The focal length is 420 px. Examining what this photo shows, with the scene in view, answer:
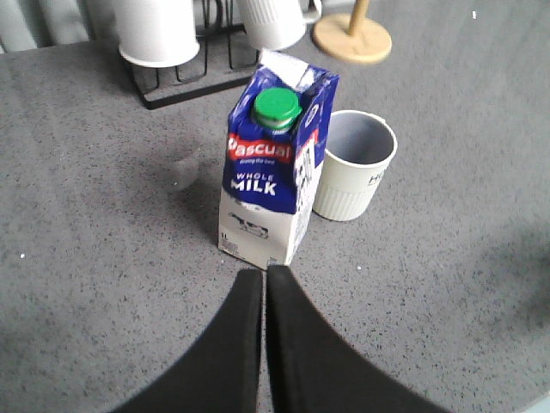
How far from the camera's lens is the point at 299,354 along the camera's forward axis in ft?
0.237

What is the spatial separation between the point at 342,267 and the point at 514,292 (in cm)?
16.8

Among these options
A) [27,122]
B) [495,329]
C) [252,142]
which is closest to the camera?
[252,142]

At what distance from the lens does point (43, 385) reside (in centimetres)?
34.2

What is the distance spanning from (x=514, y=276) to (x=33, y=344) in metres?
0.454

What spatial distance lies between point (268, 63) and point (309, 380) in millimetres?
278

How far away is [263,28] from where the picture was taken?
55.0 cm

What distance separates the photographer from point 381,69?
0.649 metres

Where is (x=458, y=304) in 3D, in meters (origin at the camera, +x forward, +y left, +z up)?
(0.405, -0.175, -0.111)

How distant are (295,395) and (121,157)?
0.487 metres

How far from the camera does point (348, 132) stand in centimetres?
45.7

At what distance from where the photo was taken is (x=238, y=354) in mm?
73

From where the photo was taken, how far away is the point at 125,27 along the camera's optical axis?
18.92 inches

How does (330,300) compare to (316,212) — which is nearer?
(330,300)

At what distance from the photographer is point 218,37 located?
67.3 cm

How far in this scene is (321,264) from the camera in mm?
424

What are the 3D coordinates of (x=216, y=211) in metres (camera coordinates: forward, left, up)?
(0.467, 0.066, -0.026)

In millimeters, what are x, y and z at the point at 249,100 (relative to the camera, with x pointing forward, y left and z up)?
(302, 19, 63)

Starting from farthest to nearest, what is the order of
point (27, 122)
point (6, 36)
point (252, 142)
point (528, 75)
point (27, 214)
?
point (528, 75) → point (6, 36) → point (27, 122) → point (27, 214) → point (252, 142)

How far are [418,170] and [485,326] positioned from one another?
0.633 ft

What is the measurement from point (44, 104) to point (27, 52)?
0.412ft

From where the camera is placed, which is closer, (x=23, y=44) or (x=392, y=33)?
(x=23, y=44)

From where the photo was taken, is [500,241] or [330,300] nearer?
[330,300]
